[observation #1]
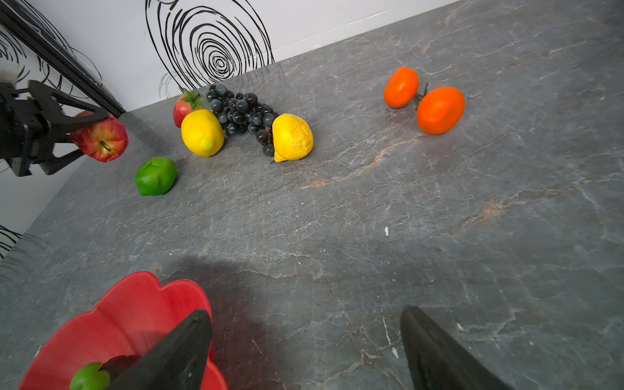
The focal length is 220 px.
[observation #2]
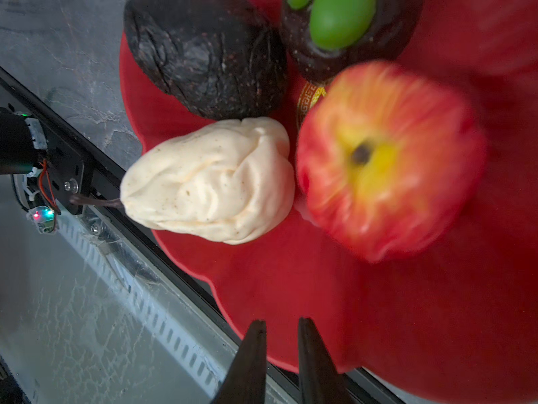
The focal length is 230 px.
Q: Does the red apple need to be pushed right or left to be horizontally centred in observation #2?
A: left
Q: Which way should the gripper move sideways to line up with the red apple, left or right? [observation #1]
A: left
